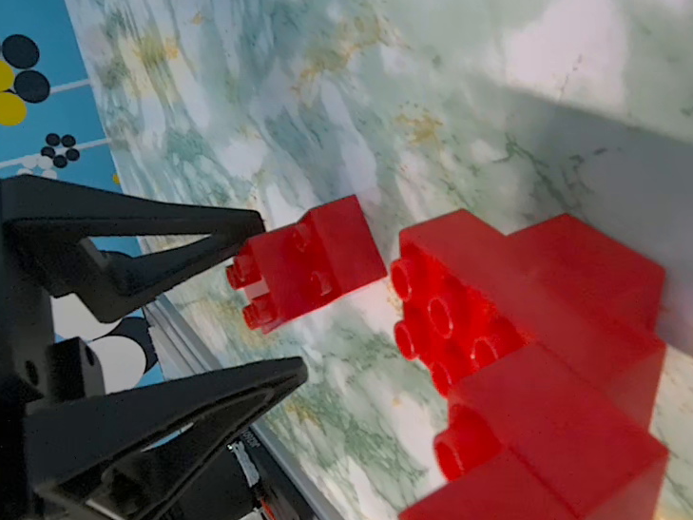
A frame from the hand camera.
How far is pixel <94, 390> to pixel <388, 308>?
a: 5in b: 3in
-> a
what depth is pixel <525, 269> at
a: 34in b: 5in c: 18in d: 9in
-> b
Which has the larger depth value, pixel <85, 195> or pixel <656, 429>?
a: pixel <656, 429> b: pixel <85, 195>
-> b
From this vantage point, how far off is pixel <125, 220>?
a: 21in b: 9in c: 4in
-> b
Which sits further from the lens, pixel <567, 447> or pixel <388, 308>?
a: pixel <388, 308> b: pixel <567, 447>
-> a
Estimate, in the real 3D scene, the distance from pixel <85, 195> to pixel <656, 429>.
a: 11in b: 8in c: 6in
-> b
